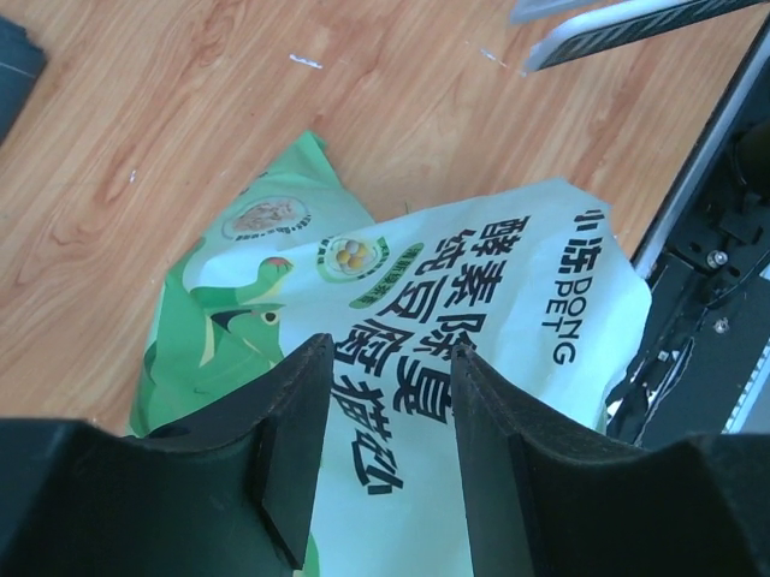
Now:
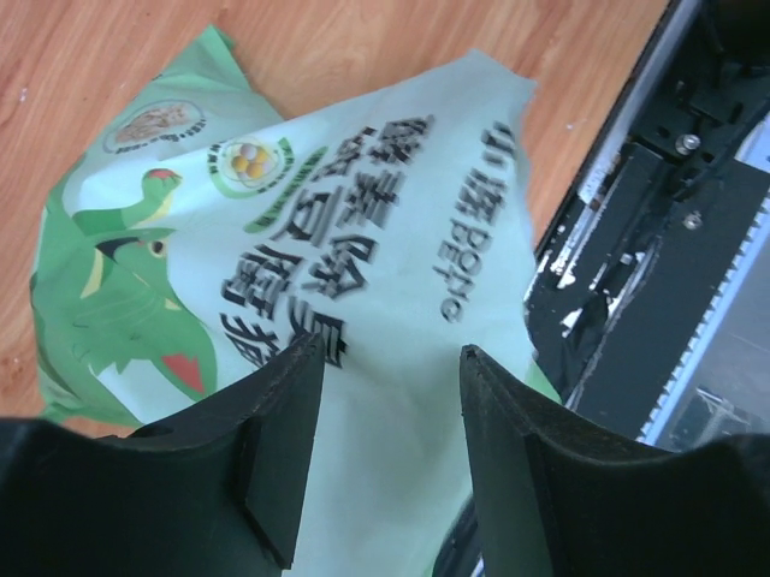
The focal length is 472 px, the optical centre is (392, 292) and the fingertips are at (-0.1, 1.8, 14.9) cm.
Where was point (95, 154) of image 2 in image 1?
[214, 239]
